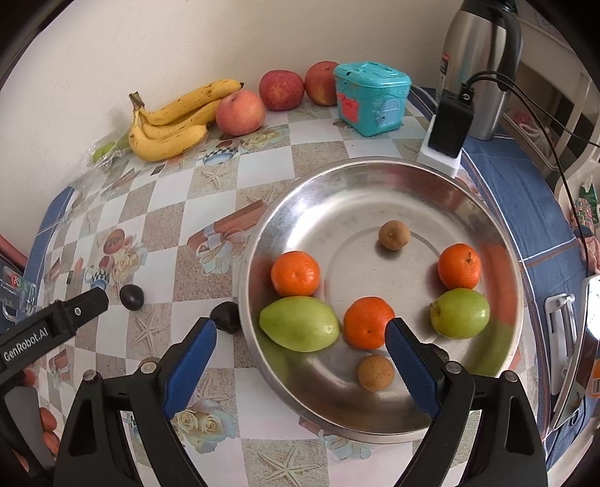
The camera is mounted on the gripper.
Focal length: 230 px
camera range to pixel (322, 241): 20.0 cm
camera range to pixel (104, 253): 24.1 cm
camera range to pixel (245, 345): 17.1 cm
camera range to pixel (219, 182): 25.1 cm
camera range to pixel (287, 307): 14.3 cm
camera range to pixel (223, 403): 15.1 cm
